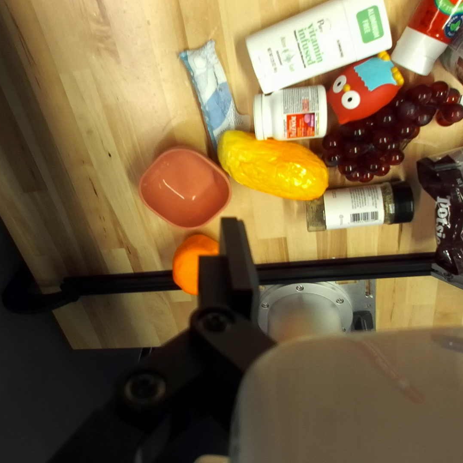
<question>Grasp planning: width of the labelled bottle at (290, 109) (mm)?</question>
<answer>48 millimetres.</answer>
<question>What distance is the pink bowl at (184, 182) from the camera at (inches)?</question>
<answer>20.5 inches.</answer>
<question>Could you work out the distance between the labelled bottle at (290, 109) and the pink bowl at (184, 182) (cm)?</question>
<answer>15.1 centimetres.</answer>
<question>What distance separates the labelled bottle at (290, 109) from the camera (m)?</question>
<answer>0.420 metres.</answer>
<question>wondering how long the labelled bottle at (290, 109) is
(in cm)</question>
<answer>6.8 centimetres.</answer>
